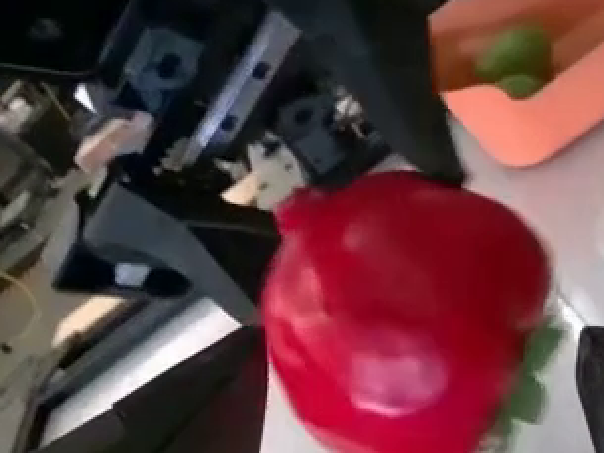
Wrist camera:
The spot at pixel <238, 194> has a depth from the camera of 65.5 centimeters.
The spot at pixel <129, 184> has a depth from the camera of 19.7 centimeters.
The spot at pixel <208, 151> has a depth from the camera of 21.4 centimeters.
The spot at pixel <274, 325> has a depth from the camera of 13.1 centimeters.
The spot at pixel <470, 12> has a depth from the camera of 45.3 centimeters.
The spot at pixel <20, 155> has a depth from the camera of 511.3 centimeters.
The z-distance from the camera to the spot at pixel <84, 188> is 21.2 centimeters.
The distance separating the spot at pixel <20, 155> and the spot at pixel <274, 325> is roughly 543.5 centimeters.
